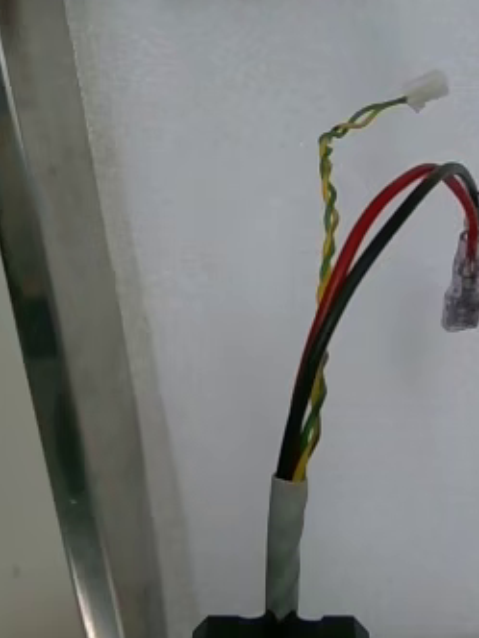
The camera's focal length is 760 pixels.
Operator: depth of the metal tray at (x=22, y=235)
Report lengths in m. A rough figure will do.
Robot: Close to 0.19 meters.
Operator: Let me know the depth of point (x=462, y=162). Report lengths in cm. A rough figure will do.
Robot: 19 centimeters from the camera.
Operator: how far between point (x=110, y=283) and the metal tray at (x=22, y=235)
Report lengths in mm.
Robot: roughly 33 millimeters
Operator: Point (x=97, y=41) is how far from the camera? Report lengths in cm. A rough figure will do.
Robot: 21 centimeters.
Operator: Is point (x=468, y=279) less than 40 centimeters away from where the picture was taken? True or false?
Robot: True
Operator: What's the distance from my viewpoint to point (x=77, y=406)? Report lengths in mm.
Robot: Roughly 201 millimeters from the viewpoint.
